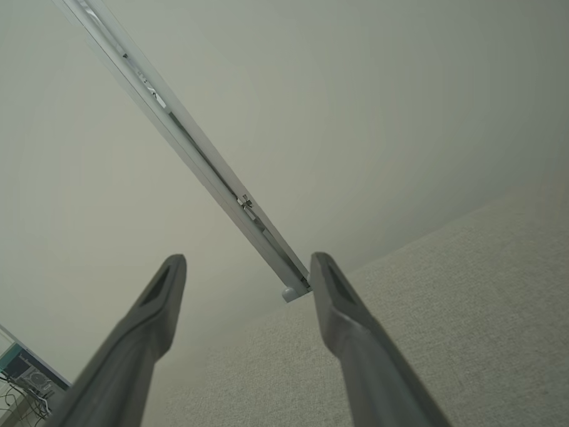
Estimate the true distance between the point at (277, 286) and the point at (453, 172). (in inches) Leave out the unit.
17.5

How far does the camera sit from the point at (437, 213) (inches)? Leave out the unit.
26.4

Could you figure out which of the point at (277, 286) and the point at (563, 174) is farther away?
point at (277, 286)

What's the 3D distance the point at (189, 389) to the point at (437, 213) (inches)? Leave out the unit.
22.4

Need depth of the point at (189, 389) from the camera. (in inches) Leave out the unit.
16.5

